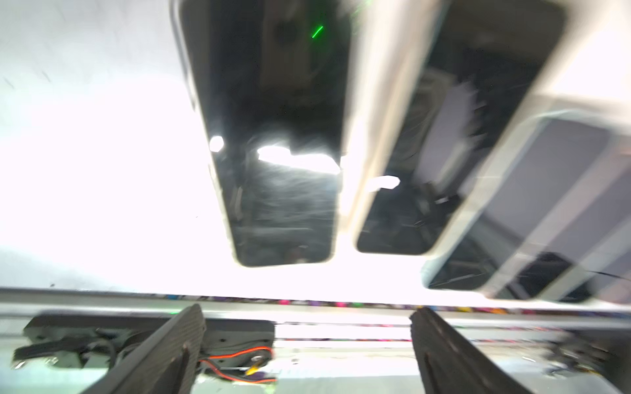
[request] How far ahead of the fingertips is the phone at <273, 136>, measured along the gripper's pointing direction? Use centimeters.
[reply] 5.7 cm.
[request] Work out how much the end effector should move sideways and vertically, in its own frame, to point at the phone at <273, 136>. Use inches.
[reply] 0.8 in to the left, 2.4 in up.
